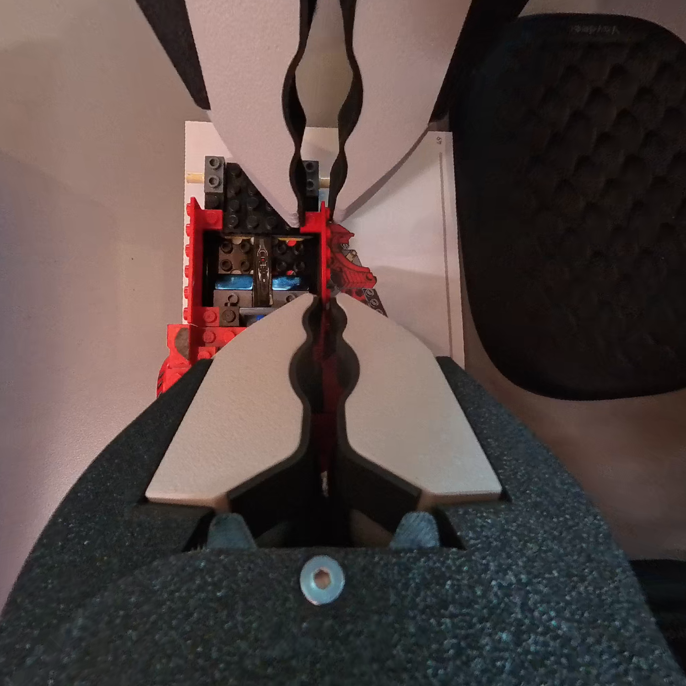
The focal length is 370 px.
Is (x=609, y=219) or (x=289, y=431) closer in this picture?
(x=289, y=431)

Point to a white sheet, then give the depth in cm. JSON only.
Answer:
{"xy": [402, 264], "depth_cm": 17.4}

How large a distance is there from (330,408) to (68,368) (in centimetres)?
11.4

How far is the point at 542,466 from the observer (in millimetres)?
72

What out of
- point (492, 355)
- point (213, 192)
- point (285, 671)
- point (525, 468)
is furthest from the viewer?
point (492, 355)

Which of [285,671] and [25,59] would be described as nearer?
[285,671]

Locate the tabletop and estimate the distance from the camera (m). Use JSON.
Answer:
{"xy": [27, 216], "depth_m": 0.152}

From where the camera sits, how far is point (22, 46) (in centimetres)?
15.4

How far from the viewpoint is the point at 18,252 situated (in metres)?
0.151

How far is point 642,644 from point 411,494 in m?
0.032

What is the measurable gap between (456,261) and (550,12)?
14.8 centimetres

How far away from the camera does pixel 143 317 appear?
0.516 feet

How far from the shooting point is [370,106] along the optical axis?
99mm

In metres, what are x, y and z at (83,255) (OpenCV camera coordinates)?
(-0.115, -0.039, 0.155)

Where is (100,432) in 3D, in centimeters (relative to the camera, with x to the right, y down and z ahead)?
(-10.3, 3.8, 15.3)

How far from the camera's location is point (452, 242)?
17.7 centimetres

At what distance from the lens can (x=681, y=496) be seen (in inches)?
7.40

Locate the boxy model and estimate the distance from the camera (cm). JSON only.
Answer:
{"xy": [260, 264], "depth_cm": 15.5}

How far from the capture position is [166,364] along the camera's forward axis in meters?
0.134

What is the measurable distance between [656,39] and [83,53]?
270mm
